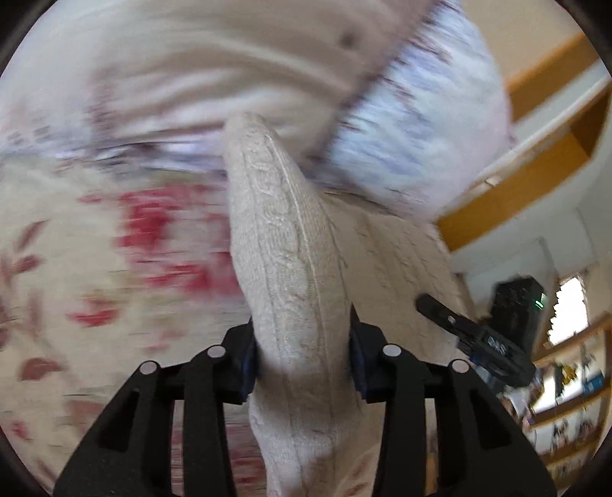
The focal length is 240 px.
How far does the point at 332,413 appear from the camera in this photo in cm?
7.8

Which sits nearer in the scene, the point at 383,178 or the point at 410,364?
the point at 410,364

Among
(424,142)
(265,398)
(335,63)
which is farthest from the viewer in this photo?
(424,142)

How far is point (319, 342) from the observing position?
0.085 meters

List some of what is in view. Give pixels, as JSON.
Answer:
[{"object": "cream cable-knit sweater", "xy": [282, 244]}, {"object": "floral bedspread", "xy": [76, 244]}]

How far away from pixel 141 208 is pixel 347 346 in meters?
0.184

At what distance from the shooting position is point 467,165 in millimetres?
359

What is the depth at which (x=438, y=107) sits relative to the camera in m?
0.252

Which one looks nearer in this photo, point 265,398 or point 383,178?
point 265,398

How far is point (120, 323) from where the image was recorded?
11.6 centimetres

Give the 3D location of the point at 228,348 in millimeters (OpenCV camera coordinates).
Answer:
(-29, 37, 79)

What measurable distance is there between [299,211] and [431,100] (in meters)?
0.299

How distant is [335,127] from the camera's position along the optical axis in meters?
0.279

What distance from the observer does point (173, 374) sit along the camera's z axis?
0.219ft

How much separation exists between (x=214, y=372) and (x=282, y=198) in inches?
3.01

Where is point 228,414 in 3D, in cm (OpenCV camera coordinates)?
(-5.5, 12.0, 13.2)

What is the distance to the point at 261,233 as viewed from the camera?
97mm

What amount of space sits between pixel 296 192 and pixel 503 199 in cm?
181.6
